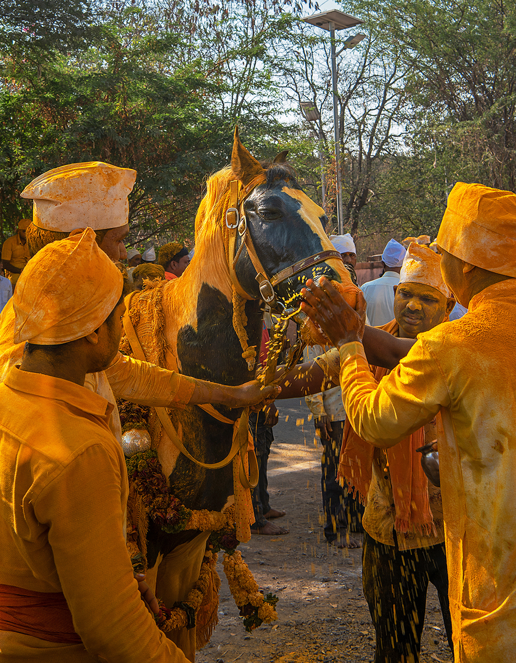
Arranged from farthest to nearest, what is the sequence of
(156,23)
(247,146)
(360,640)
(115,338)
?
(156,23) > (247,146) > (360,640) > (115,338)

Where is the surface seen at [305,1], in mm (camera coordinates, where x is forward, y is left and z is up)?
(15977, -1331, 9216)

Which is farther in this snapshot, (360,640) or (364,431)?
(360,640)

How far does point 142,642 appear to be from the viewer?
140 centimetres

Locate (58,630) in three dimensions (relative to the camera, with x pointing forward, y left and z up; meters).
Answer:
(1.43, 0.50, -0.75)

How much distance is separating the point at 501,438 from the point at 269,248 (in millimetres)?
1361

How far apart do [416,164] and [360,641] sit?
20.5 m

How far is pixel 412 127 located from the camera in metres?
22.1

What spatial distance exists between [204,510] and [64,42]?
9.58 metres

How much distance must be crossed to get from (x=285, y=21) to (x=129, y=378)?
49.7ft

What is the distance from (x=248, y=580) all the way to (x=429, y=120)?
2074 cm

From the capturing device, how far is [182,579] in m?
3.07

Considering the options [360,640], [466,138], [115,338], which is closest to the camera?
[115,338]

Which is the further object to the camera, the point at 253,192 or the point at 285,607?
the point at 285,607

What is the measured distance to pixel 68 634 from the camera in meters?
1.44

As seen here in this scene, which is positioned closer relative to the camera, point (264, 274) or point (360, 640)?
point (264, 274)

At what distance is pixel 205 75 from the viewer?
13.6 metres

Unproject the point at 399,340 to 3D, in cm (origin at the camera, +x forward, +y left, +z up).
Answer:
(302, -74, -4)

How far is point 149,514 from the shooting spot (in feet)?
8.94

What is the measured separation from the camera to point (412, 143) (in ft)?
72.6

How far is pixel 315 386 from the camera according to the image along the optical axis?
137 inches

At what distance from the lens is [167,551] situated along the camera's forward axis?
9.53 ft

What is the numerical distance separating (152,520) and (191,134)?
10487mm
